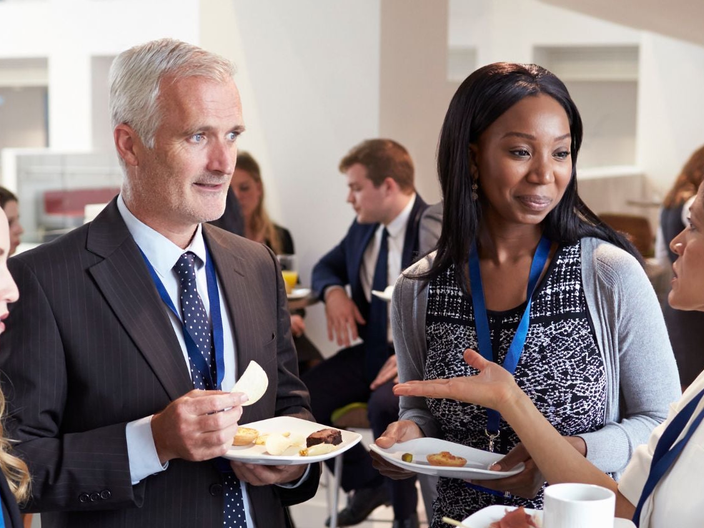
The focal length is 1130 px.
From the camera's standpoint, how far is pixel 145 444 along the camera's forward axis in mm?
1595

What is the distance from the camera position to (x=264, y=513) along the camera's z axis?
1.78m

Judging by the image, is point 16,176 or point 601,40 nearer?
point 16,176

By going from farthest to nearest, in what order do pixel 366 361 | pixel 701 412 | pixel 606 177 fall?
1. pixel 606 177
2. pixel 366 361
3. pixel 701 412

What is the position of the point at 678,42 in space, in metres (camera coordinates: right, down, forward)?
(2.92, -1.97, 10.43)

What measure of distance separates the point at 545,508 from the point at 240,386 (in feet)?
1.90

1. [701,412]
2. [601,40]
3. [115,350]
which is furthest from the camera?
[601,40]

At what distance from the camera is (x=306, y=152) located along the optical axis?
4.93m

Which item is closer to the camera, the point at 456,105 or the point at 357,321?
the point at 456,105

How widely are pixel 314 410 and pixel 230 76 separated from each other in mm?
2809

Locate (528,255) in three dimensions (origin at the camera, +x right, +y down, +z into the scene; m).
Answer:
(0.29, -0.01, 1.88)

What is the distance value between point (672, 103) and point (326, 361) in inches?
277

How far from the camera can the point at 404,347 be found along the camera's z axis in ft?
6.62

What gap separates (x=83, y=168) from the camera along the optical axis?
41.3 feet

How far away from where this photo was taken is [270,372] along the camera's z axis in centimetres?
187

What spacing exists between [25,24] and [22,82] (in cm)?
246

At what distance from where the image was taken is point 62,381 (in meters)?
1.66

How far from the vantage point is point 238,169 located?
4.66 metres

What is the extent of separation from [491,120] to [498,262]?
0.23 m

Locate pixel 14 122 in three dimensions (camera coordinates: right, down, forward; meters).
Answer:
(-5.49, -2.31, 18.46)

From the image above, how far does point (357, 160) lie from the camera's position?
4.33 metres

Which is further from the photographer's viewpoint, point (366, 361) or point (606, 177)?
point (606, 177)

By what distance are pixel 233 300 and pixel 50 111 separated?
13.5m
